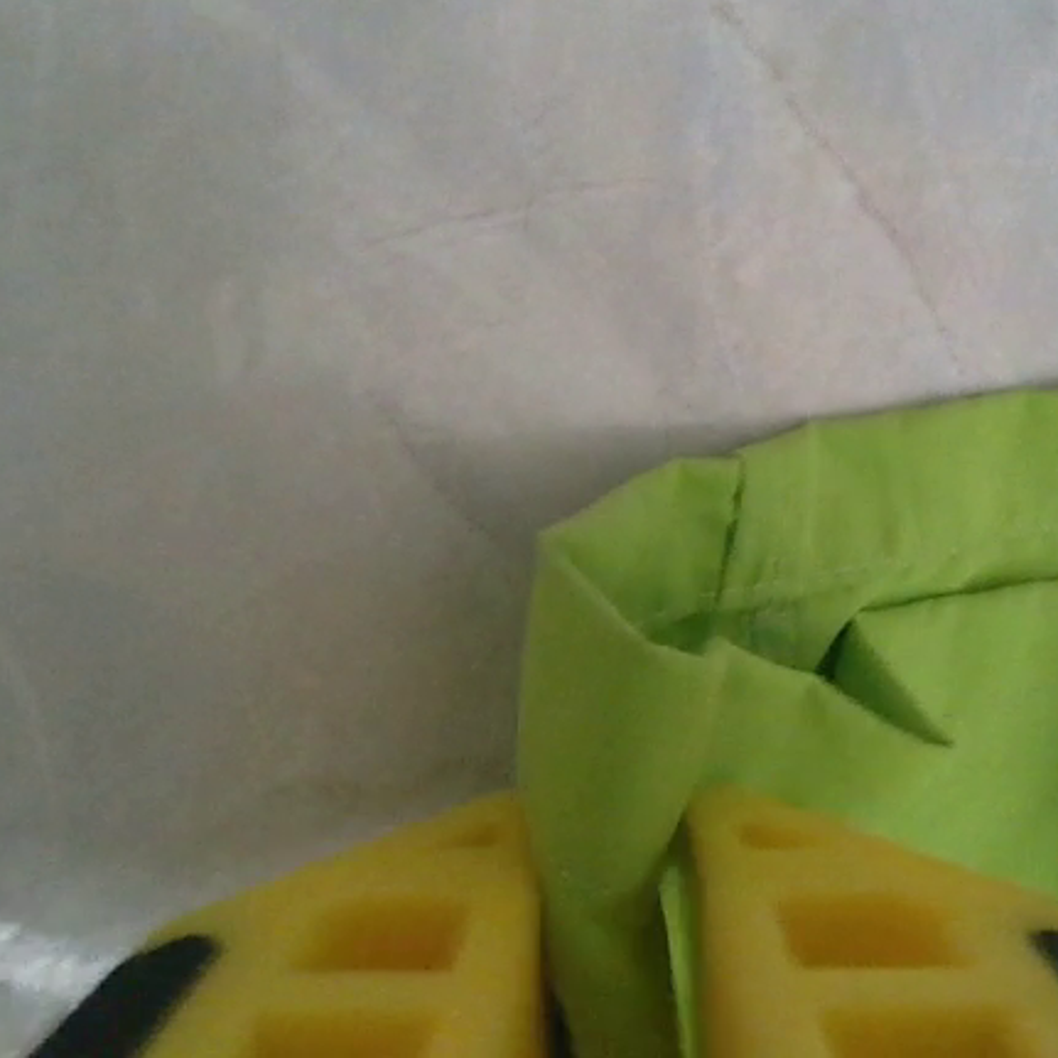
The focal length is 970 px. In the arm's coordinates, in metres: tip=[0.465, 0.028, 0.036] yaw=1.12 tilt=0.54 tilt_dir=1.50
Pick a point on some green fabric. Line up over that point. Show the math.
Green fabric: pixel (617, 865)
Spot straight below the gripper: (622, 836)
Error right in the image: about -0.009 m
Error up in the image: about 0.009 m, ignoring height (the point only appears below the landing spot because of the viewpoint)
Image right, in the arm's axes = (cos(yaw), sin(yaw)) = (cos(1.12), sin(1.12)) = (0.436, 0.900)
Image up, in the arm's axes = (-sin(yaw), cos(yaw)) = (-0.900, 0.436)
Move = error right * image right + error up * image up = -0.009 * (0.436, 0.900) + 0.009 * (-0.900, 0.436) = (-0.012, -0.004) m
Target = tip + move = (0.465, 0.028) + (-0.012, -0.004) = (0.453, 0.024) m
Length of the move = sqrt((-0.012)^2 + (-0.004)^2) = 0.013 m
Lined up before moving (within 0.02 m)? 0.013 < 0.02, so yes
